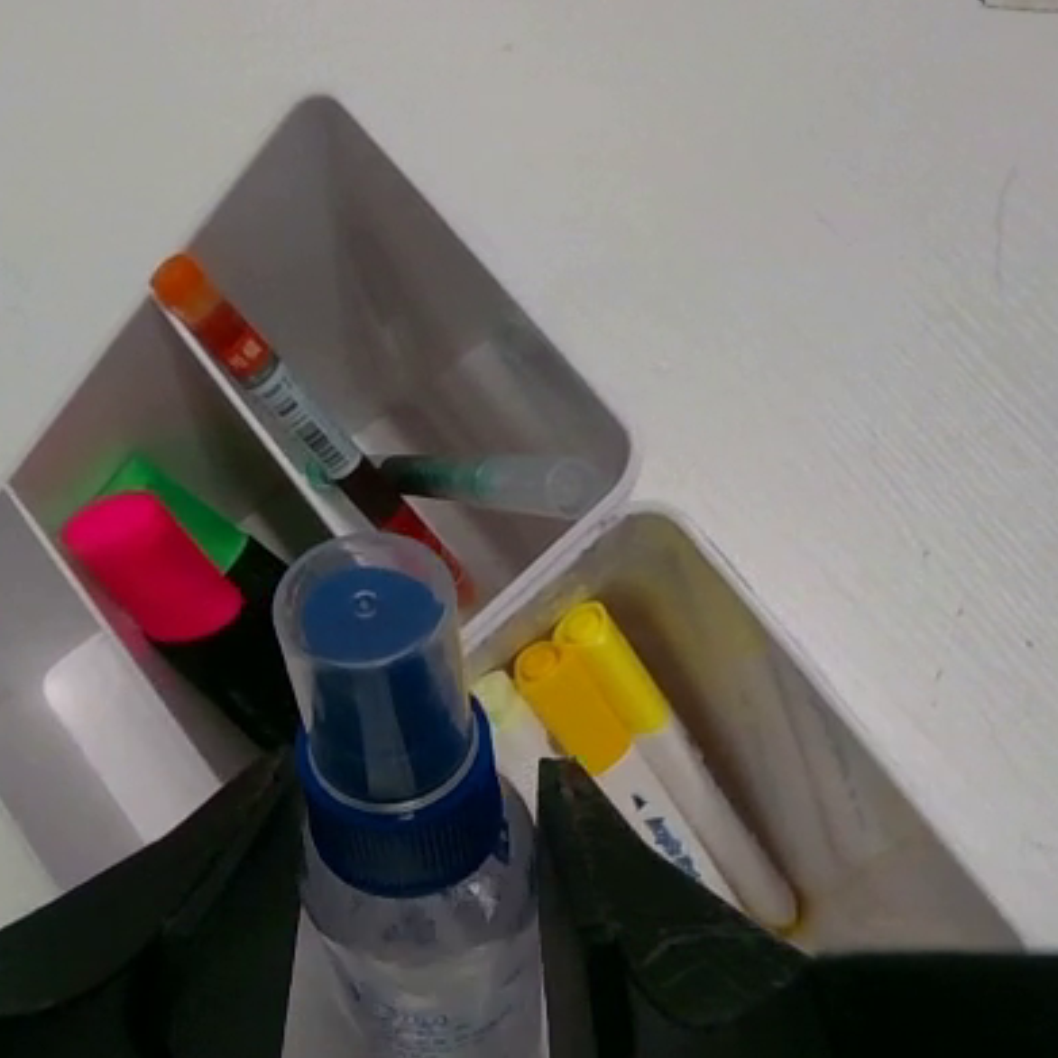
What's the end-to-end length of the red-pink cap at pixel (133, 545)? No need to be exact.

roughly 0.04 m

Which sits further from the lens, the white translucent plastic organizer box at pixel (96, 748) or the red-pink cap at pixel (133, 545)?

the white translucent plastic organizer box

